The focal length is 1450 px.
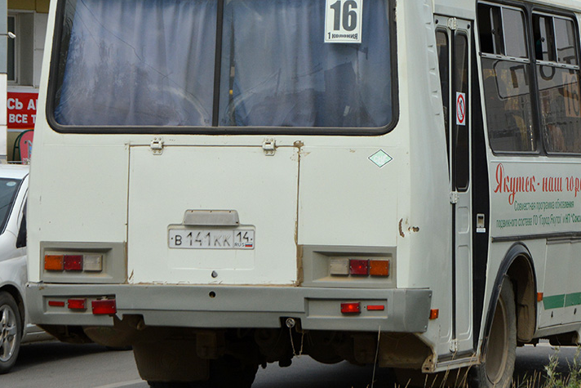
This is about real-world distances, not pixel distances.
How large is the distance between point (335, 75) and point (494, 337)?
87.4 inches

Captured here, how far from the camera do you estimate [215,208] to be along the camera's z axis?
8089mm

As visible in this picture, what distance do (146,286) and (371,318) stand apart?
1.29 metres

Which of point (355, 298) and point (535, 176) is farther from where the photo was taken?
point (535, 176)

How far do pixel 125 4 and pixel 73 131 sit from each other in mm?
802

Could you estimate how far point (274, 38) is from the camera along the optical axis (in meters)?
8.18

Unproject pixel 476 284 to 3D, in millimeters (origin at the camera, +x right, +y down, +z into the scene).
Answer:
(1105, 540, 8598)

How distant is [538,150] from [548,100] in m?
0.44

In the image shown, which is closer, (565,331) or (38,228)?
(38,228)

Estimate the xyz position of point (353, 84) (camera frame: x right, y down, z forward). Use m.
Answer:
(0.35, -0.61, 8.03)

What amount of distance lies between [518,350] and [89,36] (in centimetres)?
622

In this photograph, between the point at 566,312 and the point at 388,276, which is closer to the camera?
the point at 388,276

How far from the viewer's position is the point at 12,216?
1201cm

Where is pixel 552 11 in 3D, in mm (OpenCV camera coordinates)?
(1835, -1273, 10031)

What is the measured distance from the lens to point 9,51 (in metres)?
34.1

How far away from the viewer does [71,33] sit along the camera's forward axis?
8.56 meters

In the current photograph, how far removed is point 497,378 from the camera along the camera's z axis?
9.22 m

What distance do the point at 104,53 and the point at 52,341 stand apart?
5849 mm

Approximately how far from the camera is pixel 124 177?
8.26m

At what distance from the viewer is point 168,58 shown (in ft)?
27.3

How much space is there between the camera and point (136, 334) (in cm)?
859
